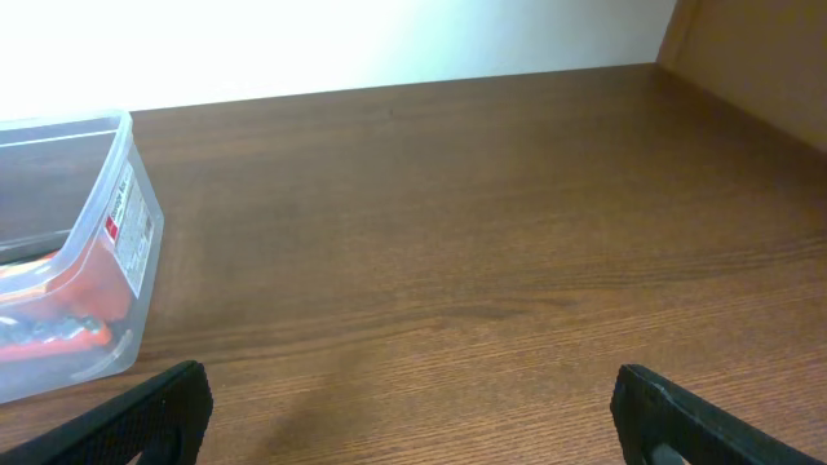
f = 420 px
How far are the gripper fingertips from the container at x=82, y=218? Around 21.6 cm.
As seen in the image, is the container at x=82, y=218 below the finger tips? No.
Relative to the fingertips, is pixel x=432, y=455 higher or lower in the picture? Lower.
